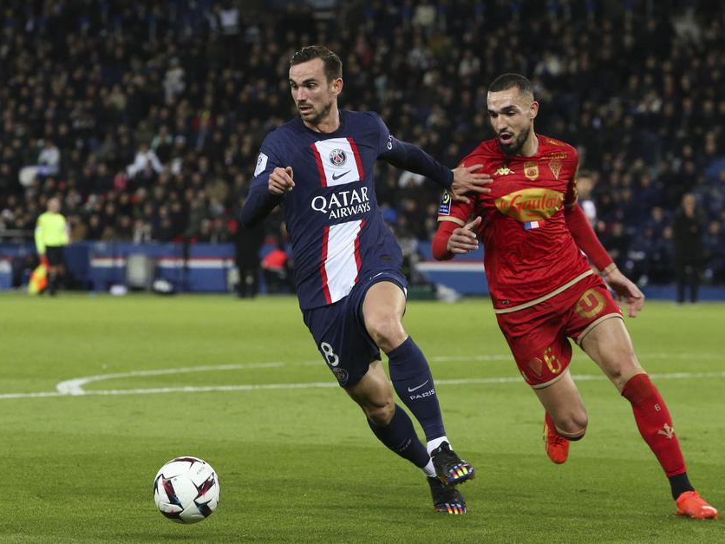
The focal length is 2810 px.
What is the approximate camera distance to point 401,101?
229 ft

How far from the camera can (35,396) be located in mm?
22943

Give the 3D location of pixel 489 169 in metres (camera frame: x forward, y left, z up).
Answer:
(14.87, -0.67, 0.54)

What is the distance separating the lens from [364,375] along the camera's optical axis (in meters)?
13.7

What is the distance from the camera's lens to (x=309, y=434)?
61.8 ft

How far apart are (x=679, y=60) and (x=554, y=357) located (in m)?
51.0

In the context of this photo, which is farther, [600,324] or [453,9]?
[453,9]

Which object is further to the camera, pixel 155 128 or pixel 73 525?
pixel 155 128

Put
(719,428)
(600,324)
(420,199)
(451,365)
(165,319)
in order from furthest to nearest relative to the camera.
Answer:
(420,199)
(165,319)
(451,365)
(719,428)
(600,324)

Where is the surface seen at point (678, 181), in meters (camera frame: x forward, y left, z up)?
(62.24, -6.99, 1.99)

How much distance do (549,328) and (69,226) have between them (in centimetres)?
5617

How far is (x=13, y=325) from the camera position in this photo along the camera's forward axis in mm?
40949

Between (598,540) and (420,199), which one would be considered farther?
(420,199)

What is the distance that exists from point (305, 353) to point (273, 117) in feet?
135

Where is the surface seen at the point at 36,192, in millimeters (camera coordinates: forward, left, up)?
(73831, 8541, 2093)

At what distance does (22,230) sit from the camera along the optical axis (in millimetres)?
71144

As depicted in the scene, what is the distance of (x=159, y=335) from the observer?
123 ft

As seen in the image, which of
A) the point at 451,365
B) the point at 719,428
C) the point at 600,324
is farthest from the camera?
the point at 451,365

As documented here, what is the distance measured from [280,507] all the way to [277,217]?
53.0 meters

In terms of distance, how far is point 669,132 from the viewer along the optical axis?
63079 millimetres

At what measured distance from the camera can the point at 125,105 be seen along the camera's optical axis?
78577 millimetres

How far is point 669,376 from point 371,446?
949 cm

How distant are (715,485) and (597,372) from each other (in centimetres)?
1300
